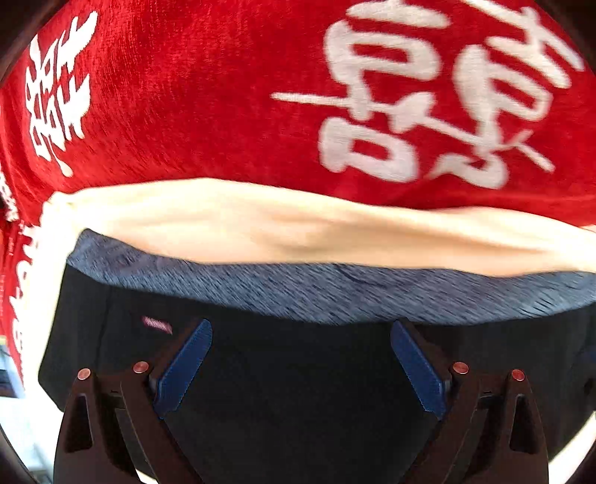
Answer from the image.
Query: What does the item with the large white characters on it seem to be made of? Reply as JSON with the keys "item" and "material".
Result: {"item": "item with large white characters", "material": "soft fabric"}
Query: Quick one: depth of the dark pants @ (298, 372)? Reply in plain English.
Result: I'd estimate 13.3 centimetres.
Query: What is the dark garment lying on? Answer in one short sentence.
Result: It is lying on a pale cream or peach cloth surface.
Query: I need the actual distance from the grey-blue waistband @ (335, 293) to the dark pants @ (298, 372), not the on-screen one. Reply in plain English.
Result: The distance is about 5.7 centimetres.
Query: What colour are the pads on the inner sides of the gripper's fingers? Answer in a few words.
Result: Dark blue
